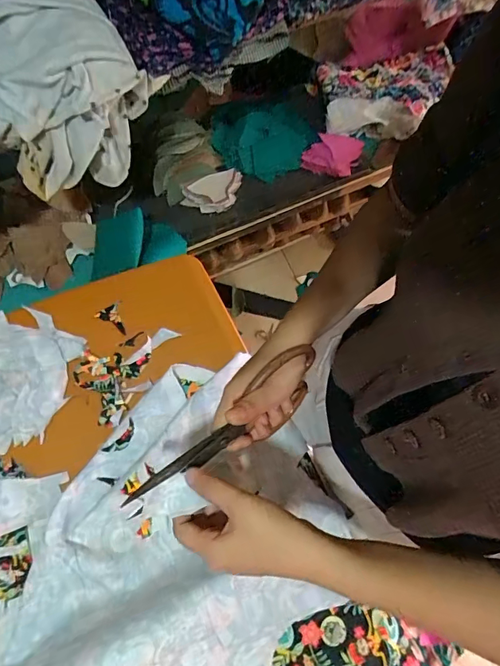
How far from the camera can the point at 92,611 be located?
46.7 centimetres

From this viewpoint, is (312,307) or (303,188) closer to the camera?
(312,307)

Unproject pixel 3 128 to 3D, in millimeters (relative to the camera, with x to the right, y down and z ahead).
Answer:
(-278, -230, 480)

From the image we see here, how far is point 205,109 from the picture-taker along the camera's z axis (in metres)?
0.839

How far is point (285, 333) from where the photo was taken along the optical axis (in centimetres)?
38.3

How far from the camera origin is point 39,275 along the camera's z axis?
723 mm

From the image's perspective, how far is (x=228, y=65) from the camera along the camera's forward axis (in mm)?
538

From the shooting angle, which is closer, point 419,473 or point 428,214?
point 419,473

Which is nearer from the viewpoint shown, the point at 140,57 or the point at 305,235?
the point at 140,57

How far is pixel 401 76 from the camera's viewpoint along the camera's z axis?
0.810 m

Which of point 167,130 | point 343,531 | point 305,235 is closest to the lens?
point 343,531

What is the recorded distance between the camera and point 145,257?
2.350 ft

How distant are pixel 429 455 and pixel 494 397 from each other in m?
0.076

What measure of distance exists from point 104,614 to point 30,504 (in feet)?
0.513

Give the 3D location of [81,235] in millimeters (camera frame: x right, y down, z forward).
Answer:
(-293, -169, 741)

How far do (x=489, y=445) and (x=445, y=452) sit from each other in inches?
1.43

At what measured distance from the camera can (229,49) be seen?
50.7cm

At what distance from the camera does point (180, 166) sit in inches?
29.47

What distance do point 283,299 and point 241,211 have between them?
25.52 inches

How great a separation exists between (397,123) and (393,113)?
0.024 meters

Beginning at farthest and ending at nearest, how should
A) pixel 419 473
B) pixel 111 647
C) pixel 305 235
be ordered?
1. pixel 305 235
2. pixel 111 647
3. pixel 419 473

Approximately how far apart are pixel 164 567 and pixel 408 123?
0.826m

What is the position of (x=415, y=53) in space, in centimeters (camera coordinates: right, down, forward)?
(32.6, -55.2, 84.1)
